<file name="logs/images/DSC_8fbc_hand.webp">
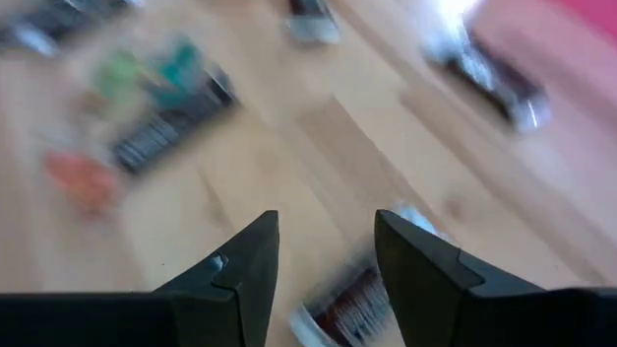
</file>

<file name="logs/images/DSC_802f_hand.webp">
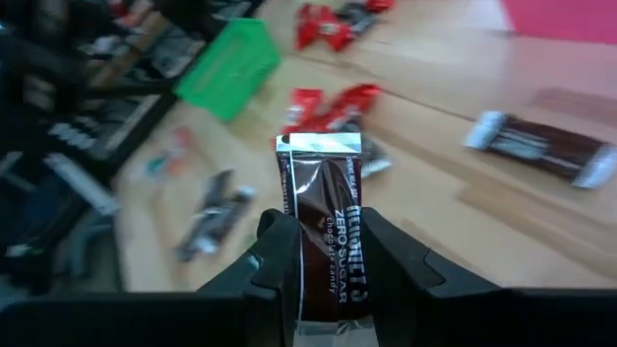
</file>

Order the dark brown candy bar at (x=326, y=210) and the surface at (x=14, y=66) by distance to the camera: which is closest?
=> the dark brown candy bar at (x=326, y=210)
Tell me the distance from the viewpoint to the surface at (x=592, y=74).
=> 0.206 metres
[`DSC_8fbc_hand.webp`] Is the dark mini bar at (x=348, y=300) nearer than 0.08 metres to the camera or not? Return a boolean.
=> false
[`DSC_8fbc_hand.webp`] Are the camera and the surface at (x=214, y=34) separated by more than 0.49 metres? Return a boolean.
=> false
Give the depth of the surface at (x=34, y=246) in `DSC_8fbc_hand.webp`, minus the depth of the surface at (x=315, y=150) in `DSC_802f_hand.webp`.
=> 0.049 metres
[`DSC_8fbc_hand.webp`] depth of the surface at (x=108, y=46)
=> 0.221 metres
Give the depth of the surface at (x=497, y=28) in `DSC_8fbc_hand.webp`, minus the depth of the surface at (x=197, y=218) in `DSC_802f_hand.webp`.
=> -0.179 metres
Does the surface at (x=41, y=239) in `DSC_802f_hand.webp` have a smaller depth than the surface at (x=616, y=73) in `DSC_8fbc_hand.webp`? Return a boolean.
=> false
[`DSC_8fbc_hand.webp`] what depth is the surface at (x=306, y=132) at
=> 0.182 metres
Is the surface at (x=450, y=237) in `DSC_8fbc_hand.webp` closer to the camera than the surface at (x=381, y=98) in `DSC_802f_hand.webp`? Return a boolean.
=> true
